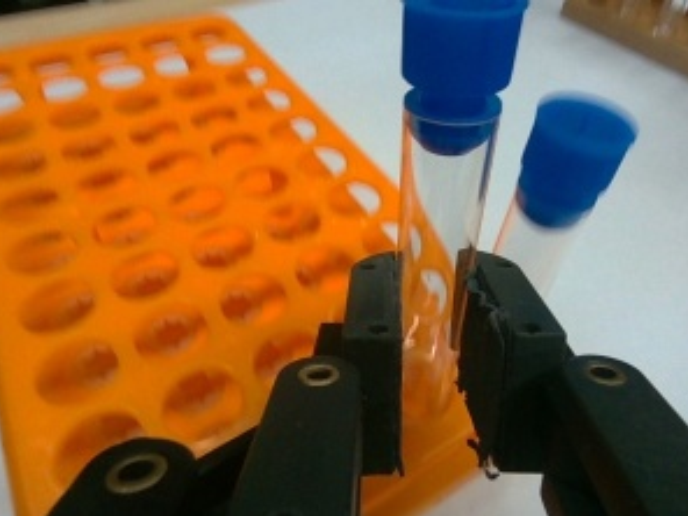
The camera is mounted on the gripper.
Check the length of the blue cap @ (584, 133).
22 mm

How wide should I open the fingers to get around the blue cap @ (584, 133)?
15 mm

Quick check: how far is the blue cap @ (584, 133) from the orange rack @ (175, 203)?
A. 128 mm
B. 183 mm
A

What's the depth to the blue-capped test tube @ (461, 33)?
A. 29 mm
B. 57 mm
B

